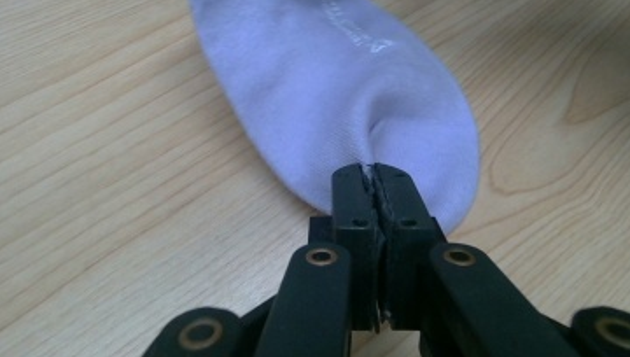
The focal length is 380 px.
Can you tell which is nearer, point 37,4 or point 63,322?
point 63,322

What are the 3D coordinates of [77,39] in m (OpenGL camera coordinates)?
(-0.095, 0.056, -0.154)

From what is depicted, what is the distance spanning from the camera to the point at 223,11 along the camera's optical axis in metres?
0.120

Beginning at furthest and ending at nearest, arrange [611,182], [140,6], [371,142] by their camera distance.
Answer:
[140,6]
[611,182]
[371,142]

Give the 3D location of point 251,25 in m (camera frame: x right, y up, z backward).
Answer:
(-0.020, 0.049, -0.122)

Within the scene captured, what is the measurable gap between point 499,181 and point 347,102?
0.061 meters

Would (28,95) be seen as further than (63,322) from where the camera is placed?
Yes

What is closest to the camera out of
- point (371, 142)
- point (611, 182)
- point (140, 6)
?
point (371, 142)

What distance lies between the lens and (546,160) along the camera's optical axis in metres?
0.129

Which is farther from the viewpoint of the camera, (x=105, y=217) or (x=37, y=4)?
(x=37, y=4)

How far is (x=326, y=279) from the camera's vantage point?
0.064m

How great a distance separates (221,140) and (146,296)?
0.179 ft

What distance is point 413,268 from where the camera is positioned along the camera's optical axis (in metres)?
0.074

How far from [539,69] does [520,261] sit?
80 millimetres

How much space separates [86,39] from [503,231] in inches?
6.75

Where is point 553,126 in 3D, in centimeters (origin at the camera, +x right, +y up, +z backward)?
(8.7, 1.9, -13.5)

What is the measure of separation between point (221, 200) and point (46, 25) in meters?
0.110

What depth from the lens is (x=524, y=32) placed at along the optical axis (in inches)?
6.08

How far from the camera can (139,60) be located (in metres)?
0.149

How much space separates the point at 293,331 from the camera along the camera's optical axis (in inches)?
2.11

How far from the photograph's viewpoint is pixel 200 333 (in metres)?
0.057

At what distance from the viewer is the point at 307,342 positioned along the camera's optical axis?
5.2 centimetres

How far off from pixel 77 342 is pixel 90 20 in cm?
12.5
